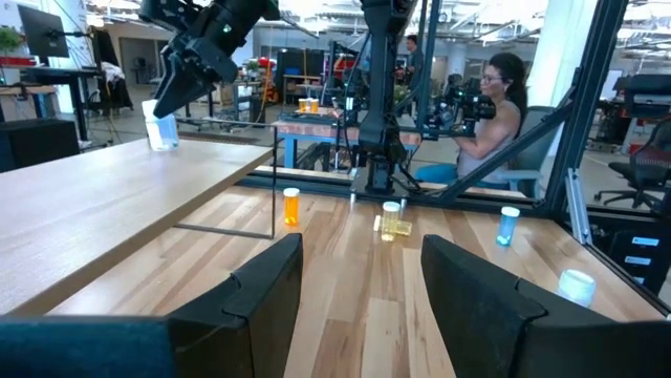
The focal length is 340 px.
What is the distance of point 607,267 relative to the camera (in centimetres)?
52.0

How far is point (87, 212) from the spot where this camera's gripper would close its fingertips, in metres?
0.24

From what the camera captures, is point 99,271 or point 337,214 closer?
point 99,271

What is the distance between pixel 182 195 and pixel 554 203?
687 mm

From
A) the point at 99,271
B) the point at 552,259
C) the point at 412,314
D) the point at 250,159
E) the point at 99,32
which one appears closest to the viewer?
the point at 99,271

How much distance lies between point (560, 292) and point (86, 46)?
4.88 metres

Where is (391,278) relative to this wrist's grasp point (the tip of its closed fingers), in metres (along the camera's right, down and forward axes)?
(0.062, 0.097, 0.344)

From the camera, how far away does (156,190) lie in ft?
0.99

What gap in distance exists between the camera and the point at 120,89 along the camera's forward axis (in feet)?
13.78

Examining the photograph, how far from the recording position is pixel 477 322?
0.244 feet

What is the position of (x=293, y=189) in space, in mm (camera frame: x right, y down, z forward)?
(-78, -4, 593)

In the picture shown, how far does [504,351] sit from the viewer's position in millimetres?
65

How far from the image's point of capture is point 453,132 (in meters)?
0.67

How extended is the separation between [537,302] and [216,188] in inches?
12.20

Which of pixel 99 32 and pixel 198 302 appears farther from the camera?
pixel 99 32

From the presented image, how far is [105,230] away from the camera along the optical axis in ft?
0.74

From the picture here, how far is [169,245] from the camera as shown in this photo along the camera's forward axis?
19.68 inches

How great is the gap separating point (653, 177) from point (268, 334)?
419.7cm

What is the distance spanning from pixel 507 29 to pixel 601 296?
421.0 centimetres

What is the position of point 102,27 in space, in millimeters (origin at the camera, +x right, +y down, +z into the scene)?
(-2768, -1925, 3948)

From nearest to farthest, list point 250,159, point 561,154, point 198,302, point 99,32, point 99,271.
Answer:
point 198,302 < point 99,271 < point 250,159 < point 561,154 < point 99,32

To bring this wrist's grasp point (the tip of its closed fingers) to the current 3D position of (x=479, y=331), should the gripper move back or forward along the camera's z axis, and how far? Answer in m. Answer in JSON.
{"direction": "back", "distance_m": 0.036}

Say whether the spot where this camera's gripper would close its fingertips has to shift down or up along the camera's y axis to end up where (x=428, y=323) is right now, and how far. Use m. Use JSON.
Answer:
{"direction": "down", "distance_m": 0.127}

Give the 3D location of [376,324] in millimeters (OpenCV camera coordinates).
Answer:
(42, 144, 367)

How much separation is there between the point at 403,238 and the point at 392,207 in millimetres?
65

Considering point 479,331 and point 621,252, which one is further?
point 621,252

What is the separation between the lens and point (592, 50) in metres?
0.58
